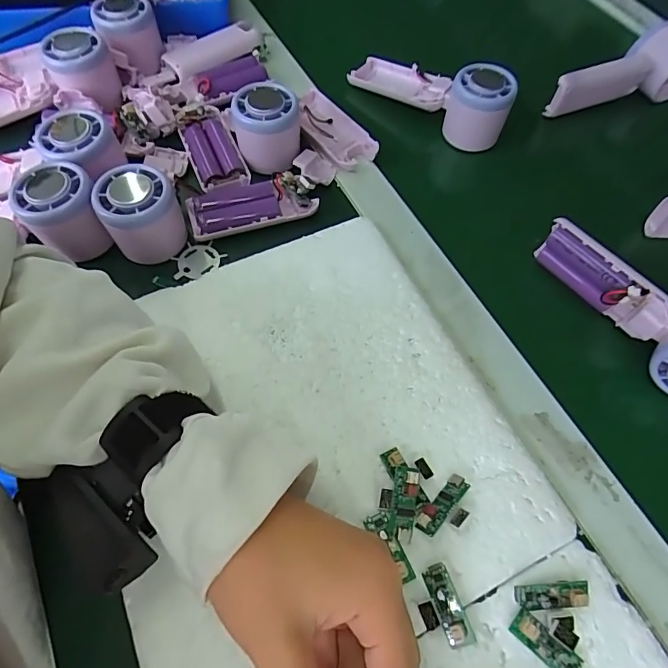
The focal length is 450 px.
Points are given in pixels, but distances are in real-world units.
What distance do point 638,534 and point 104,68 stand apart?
55.5 cm

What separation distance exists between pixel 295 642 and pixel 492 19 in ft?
3.408

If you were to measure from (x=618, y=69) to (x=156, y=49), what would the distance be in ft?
1.467

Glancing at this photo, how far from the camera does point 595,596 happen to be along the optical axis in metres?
0.247

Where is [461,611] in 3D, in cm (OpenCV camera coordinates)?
(6.9, 14.9, 24.1)

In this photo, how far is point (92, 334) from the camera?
0.794 ft

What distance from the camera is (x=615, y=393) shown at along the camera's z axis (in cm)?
35.8

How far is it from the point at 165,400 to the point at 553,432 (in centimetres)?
24.8

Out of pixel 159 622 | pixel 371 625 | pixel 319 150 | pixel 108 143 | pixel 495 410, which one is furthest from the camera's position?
pixel 319 150

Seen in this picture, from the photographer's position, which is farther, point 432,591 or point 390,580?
point 432,591

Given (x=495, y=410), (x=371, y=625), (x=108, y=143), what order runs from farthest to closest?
(x=108, y=143)
(x=495, y=410)
(x=371, y=625)

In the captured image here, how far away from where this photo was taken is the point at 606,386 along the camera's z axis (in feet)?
1.194

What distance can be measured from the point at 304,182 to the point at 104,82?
0.214m

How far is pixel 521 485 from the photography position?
274mm

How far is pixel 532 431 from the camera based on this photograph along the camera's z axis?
11.93 inches

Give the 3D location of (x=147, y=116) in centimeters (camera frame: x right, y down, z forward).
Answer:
(-16.4, -19.2, 39.4)

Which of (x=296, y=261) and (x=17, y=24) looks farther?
(x=17, y=24)

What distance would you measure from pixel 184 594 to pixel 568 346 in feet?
1.131

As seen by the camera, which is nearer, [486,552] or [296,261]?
[486,552]

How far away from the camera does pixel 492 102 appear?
1.262 ft

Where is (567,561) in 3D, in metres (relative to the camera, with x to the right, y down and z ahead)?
(0.134, 0.130, 0.256)

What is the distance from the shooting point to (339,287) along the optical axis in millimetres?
338

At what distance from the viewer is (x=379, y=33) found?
0.836 m
